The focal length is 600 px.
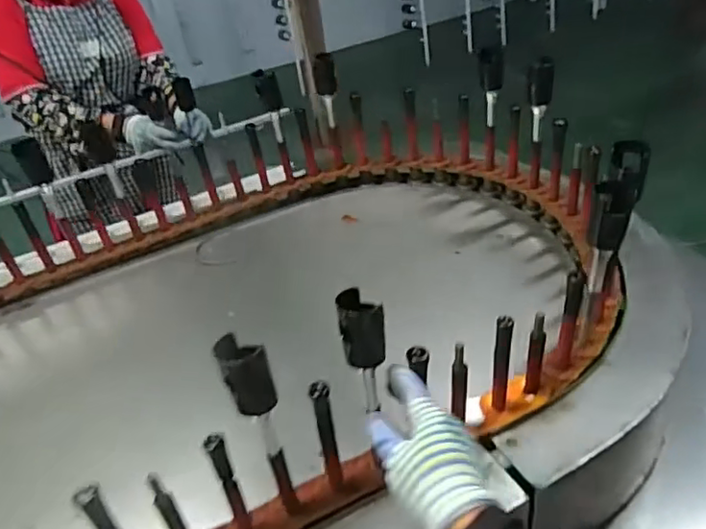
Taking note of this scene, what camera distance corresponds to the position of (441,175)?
1.196 meters

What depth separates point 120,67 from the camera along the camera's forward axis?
155.7cm

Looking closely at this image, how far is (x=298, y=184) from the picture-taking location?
1.210 metres

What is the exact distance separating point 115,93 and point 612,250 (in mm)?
1339

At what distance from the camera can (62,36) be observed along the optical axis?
1458 millimetres

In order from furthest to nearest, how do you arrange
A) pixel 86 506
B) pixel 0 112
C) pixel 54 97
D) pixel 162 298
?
1. pixel 0 112
2. pixel 54 97
3. pixel 162 298
4. pixel 86 506

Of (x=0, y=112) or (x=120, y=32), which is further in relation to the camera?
(x=0, y=112)

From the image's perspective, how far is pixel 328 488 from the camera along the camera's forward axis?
0.626m

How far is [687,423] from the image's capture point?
86.2 cm

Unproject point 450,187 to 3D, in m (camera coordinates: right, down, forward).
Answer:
(0.192, -0.152, 1.183)

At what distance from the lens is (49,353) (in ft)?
3.630

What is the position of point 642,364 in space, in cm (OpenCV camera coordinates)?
(35.5, 12.3, 73.2)

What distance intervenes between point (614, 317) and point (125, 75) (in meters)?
1.348

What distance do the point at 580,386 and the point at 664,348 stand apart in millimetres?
128

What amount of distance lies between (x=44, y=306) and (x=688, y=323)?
1.028 meters

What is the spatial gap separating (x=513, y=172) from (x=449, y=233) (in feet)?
0.531

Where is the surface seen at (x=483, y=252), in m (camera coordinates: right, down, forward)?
(0.220, -0.019, 1.005)

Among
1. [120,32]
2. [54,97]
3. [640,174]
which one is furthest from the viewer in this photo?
[120,32]

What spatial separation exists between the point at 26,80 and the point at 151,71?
30.4cm

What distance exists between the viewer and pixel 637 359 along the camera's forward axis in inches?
29.04

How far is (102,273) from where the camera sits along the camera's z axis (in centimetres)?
109.1

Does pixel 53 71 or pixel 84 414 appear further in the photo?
pixel 53 71

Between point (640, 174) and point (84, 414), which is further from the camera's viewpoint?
point (84, 414)
